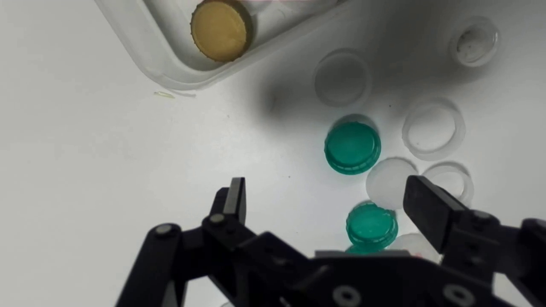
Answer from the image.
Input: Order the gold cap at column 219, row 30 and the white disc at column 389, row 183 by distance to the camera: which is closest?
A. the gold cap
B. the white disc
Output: A
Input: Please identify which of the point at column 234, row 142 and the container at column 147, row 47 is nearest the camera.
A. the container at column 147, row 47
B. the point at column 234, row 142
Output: A
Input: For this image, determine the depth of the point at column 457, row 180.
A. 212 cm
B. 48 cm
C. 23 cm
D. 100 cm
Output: C
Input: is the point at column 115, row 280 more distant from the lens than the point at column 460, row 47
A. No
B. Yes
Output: B
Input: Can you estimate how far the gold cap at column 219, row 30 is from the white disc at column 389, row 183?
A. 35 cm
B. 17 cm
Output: B
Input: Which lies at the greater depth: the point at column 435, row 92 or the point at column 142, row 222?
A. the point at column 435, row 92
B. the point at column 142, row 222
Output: B
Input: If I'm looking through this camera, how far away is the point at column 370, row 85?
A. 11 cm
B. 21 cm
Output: B
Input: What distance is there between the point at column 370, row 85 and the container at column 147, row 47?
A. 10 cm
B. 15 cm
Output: B
